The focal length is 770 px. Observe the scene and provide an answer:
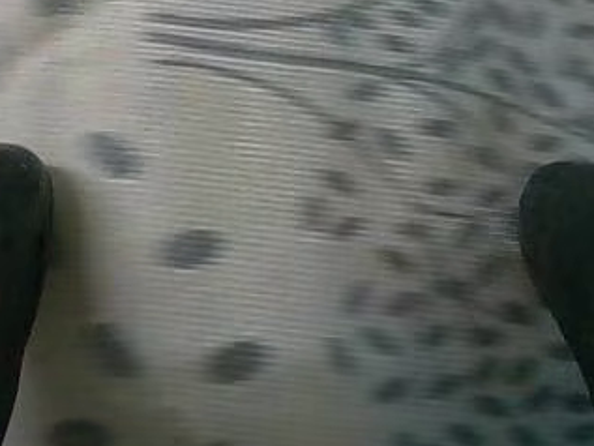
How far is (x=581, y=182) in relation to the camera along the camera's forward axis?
98 millimetres

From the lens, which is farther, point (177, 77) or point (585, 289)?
point (177, 77)

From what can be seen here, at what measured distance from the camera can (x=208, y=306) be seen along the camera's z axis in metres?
0.108

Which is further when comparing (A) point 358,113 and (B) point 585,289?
(A) point 358,113

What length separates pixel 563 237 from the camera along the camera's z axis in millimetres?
97

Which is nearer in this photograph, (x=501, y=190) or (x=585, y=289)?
(x=585, y=289)

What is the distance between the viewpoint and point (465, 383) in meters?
0.112

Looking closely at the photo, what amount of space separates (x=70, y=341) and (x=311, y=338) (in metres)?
0.034

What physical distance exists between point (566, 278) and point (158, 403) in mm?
56

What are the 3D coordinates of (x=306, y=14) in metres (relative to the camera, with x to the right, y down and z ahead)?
(0.001, -0.033, 0.117)

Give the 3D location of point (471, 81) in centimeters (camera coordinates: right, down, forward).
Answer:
(2.7, -2.2, 11.9)

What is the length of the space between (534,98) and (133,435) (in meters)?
0.078

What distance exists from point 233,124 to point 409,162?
27 millimetres

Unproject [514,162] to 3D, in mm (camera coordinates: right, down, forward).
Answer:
(33, -10, 118)

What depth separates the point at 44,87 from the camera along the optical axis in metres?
0.110

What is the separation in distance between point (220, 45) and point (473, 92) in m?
0.040

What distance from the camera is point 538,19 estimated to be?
0.122 metres

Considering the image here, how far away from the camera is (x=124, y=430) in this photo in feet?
0.344

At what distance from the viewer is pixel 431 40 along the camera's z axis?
119 mm

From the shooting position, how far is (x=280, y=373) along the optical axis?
10.9cm
